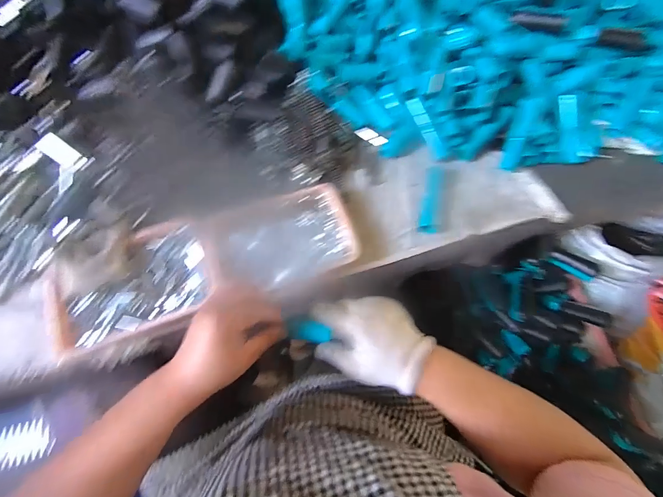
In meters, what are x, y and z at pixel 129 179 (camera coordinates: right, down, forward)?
(-0.307, -0.105, 0.501)

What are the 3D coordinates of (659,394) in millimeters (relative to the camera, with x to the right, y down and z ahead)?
(613, 272, 614)

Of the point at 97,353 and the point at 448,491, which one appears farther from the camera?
the point at 97,353

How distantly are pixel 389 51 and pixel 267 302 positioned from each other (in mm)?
530

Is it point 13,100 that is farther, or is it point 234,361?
point 13,100

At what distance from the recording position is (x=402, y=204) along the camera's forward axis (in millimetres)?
569

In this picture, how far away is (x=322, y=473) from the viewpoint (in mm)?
288

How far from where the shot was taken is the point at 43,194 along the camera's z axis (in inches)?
18.90

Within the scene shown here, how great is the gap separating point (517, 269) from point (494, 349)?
182 millimetres

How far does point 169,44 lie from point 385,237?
0.46 m

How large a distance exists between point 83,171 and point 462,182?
0.60 m

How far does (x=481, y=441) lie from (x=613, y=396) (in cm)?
51.9

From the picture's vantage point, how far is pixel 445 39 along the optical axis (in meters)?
0.60

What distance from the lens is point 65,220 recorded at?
1.578 feet

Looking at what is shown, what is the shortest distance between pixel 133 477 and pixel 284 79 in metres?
0.56

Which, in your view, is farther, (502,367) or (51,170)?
(502,367)

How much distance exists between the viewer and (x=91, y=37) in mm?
584

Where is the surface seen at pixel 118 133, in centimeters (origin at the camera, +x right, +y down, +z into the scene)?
(-32.6, -17.7, 50.6)

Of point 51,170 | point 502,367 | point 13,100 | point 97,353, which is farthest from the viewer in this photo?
point 502,367

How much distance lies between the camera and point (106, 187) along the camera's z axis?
0.49 metres

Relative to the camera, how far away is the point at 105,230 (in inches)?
18.35

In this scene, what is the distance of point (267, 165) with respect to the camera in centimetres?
52.9

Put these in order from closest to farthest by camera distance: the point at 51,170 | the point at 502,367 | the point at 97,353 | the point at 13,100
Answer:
the point at 97,353 → the point at 51,170 → the point at 13,100 → the point at 502,367
